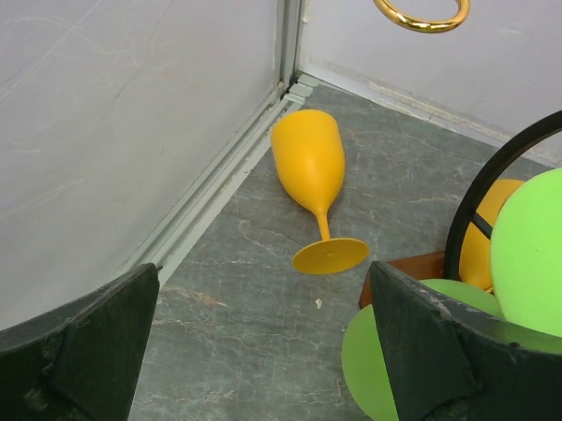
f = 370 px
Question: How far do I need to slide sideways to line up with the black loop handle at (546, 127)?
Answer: 17.4 cm to the right or so.

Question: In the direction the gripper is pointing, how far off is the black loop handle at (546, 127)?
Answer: Looks like 10.5 cm.

